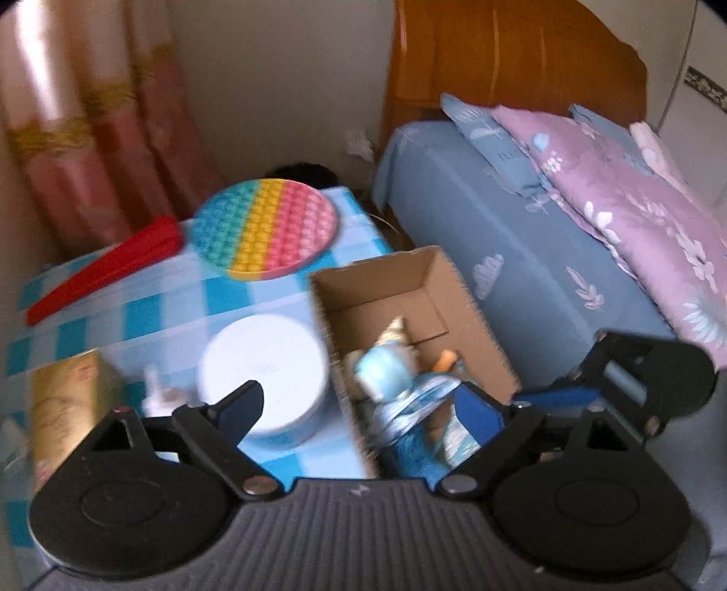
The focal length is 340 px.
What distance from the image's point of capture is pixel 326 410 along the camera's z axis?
1.014 ft

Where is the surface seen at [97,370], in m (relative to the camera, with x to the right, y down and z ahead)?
(-0.246, 0.061, 0.243)

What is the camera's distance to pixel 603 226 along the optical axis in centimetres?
63.9

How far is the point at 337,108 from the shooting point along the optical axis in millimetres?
1066

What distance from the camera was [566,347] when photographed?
0.579m

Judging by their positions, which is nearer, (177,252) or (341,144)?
(177,252)

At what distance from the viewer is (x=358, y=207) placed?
0.502 meters

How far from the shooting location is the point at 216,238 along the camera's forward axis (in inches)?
16.65

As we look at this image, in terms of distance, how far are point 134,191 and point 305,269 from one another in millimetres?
418

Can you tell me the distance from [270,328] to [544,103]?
56.50 inches

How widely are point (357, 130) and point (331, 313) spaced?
1.050m

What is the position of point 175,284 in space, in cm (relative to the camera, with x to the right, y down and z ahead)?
(-23.5, -2.7, 38.5)

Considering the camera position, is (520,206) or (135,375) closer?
(135,375)

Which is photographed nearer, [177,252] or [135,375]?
[135,375]

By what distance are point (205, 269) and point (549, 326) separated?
63.2cm

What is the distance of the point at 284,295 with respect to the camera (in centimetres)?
39.0

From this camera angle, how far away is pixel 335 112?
108.0 centimetres

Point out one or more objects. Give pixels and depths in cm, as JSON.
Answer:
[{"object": "bed", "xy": [523, 254], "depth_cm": 65.7}]
